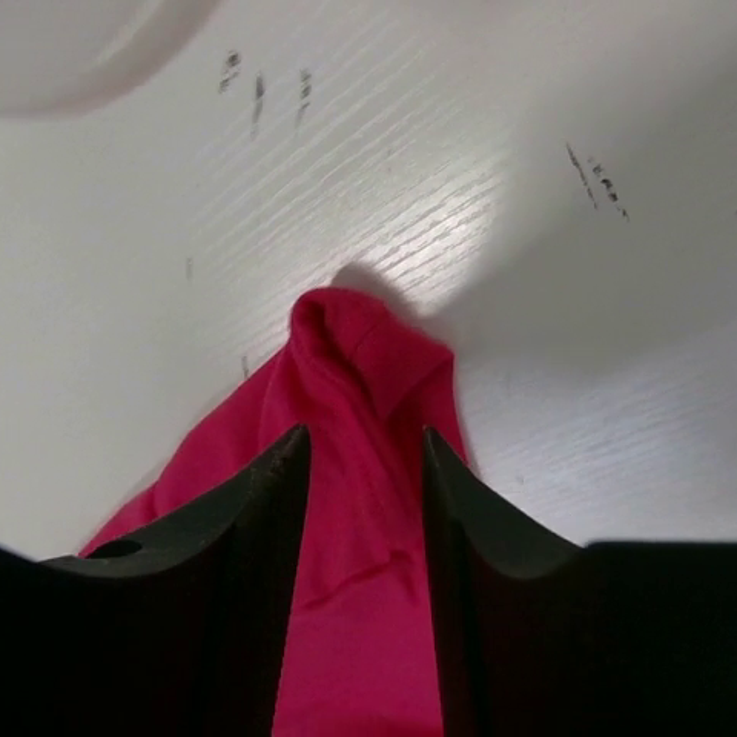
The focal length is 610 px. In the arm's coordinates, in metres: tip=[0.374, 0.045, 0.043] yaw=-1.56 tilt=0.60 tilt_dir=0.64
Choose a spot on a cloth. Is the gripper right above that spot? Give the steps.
Cloth: pixel (366, 353)
Going straight down, the gripper lands at: (396, 404)
Offset right in the image ≈ -0.010 m
Offset up in the image ≈ 0.014 m
Image right, in the arm's axes = (cos(yaw), sin(yaw)) = (cos(-1.56), sin(-1.56)) = (0.011, -1.000)
Image up, in the arm's axes = (-sin(yaw), cos(yaw)) = (1.000, 0.011)
Move = offset right × image right + offset up × image up = -0.010 × (0.011, -1.000) + 0.014 × (1.000, 0.011) = (0.014, 0.010) m
Target = tip + move = (0.374, 0.045) + (0.014, 0.010) = (0.388, 0.055) m
Distance to move = √(0.014² + 0.010²) = 0.017 m
Lined up (within 0.02 m)? 0.017 < 0.02, so yes
